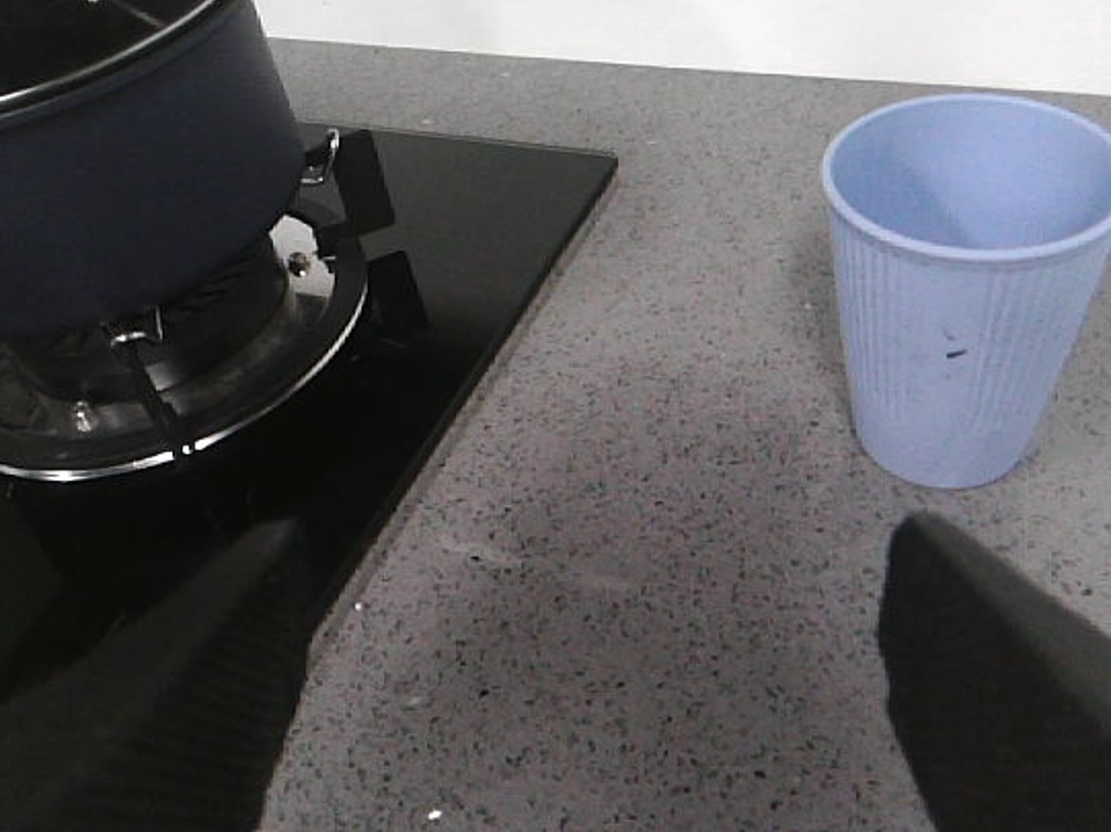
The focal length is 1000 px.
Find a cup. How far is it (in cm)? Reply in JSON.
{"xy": [978, 204], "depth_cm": 31.3}
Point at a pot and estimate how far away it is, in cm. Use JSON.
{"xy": [124, 153], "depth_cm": 31.8}
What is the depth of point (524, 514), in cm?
34.9
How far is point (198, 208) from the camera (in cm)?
34.6
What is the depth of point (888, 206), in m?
0.316
